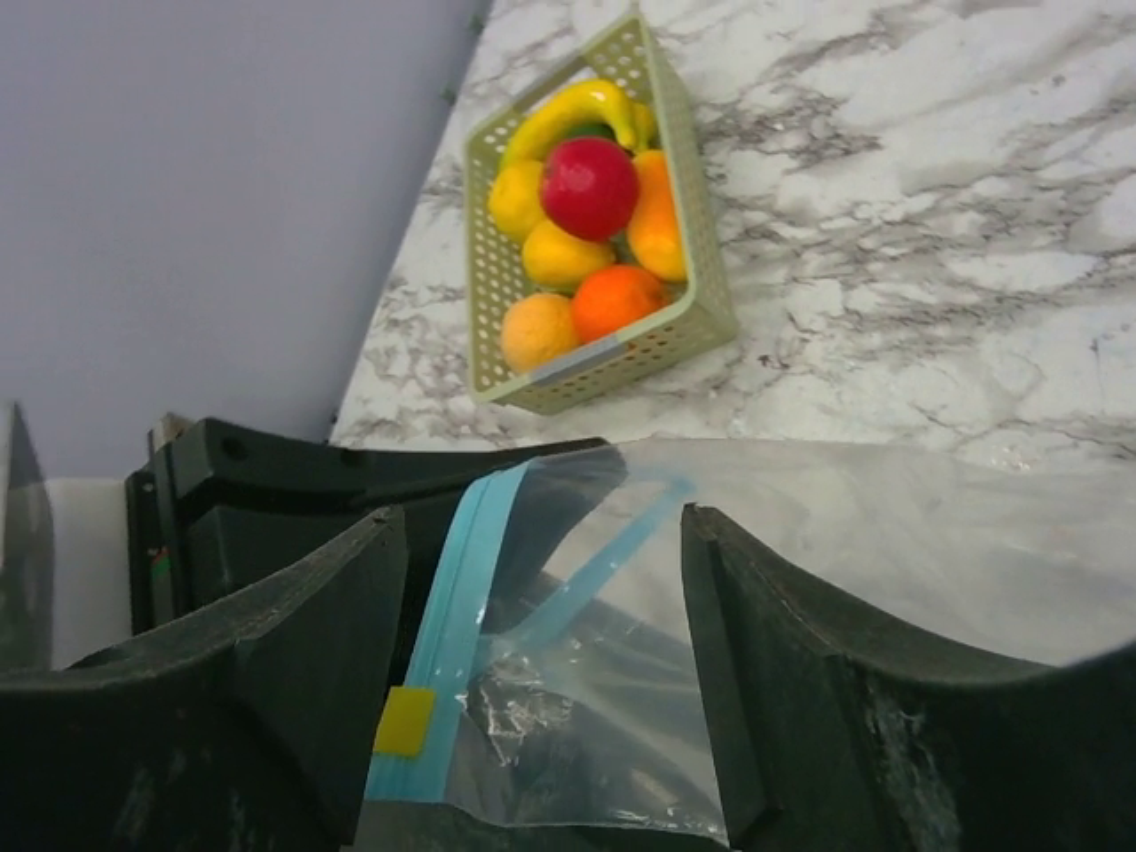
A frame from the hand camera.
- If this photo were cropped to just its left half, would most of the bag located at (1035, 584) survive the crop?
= no
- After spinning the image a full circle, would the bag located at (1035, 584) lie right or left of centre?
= right
